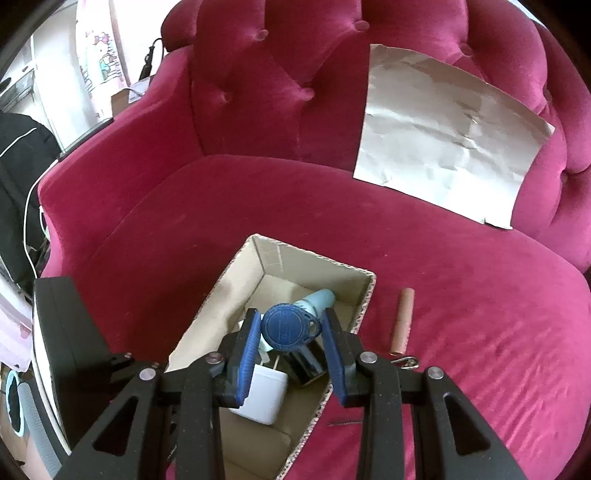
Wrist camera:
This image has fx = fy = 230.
Prompt: Depth reading at the metal clip located at (406, 362) (inches)?
Response: 7.3 inches.

Prompt: What's the distance to the spot at pixel (182, 434) from the camera position (inches)?
Response: 1.6 inches.

Prompt: Which of the blue key fob located at (290, 326) or the spot at pixel (198, 356) is the shorter distance from the camera?
Response: The blue key fob located at (290, 326).

Prompt: Not the pixel distance, the real one: how far is the metal clip located at (406, 362) from the blue key fob located at (290, 326) (inches)?
Response: 5.8 inches.

Prompt: Estimate the distance between the camera and the spot at pixel (184, 105). Give it in inches.
Response: 15.7 inches.

Prompt: hey which is further back, the spot at pixel (127, 193) or the spot at pixel (294, 359)
Response: The spot at pixel (127, 193).

Prompt: Estimate the camera's range to the spot at pixel (426, 275). Give it in inches.
Response: 9.4 inches.

Prompt: Given 30 inches, is the spot at pixel (304, 152) nearer the camera than that?
Response: Yes.

